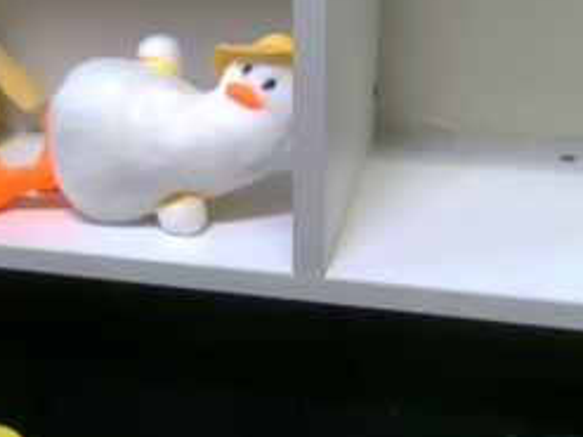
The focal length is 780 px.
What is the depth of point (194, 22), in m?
0.461
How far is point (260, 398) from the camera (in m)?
0.391
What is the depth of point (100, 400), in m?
0.393
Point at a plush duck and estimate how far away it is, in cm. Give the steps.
Position in the image: (154, 147)
Edge pixels: (121, 60), (124, 221)
Apparent span = √((124 - 121)² + (221 - 60)²) = 161 px
Real span ≈ 7.3 cm
Depth = focal length · real span / apparent span = 780 · 7.3 / 161 = 35.4 cm
